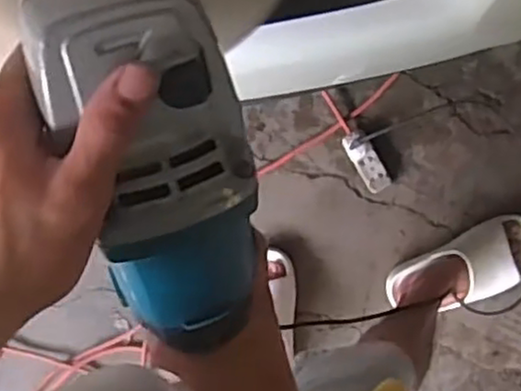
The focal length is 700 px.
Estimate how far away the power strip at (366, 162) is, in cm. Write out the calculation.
Opposite edges: (350, 133), (382, 191)
Physical span ≈ 11.6 cm
Apparent span = √((382 - 350)² + (191 - 133)²) = 66 px
Depth = focal length · physical span / apparent span = 700 · 11.6 / 66 = 123.0 cm
